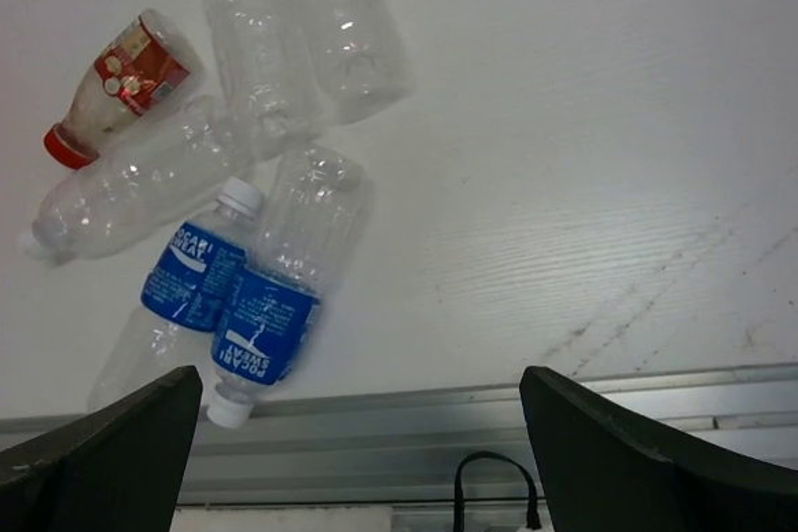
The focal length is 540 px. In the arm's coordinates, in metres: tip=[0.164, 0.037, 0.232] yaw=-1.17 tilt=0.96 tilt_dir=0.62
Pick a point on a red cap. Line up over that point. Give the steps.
Red cap: at (76, 158)
Spot straight below the gripper: (464, 351)
Gap right in the image ≈ -0.321 m
Gap up in the image ≈ 0.164 m
Image right, in the arm's axes = (cos(yaw), sin(yaw)) = (cos(-1.17), sin(-1.17)) = (0.390, -0.921)
Image up, in the arm's axes = (-sin(yaw), cos(yaw)) = (0.921, 0.390)
Move = gap right × image right + gap up × image up = -0.321 × (0.390, -0.921) + 0.164 × (0.921, 0.390) = (0.026, 0.360) m
Goal = tip + move = (0.164, 0.037) + (0.026, 0.360) = (0.190, 0.397) m
Distance to move = √(0.026² + 0.360²) = 0.361 m
Lined up before moving (within 0.02 m)? 0.361 ≥ 0.02, so no
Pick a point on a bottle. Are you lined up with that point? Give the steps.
Bottle: at (320, 191)
Spot straight below the gripper: (464, 351)
Gap right in the image ≈ -0.107 m
Gap up in the image ≈ 0.124 m
Image right, in the arm's axes = (cos(yaw), sin(yaw)) = (cos(-1.17), sin(-1.17)) = (0.390, -0.921)
Image up, in the arm's axes = (-sin(yaw), cos(yaw)) = (0.921, 0.390)
Move = gap right × image right + gap up × image up = -0.107 × (0.390, -0.921) + 0.124 × (0.921, 0.390) = (0.072, 0.147) m
Goal = tip + move = (0.164, 0.037) + (0.072, 0.147) = (0.236, 0.184) m
Distance to move = √(0.072² + 0.147²) = 0.164 m
Lined up (within 0.02 m)? 0.164 ≥ 0.02, so no
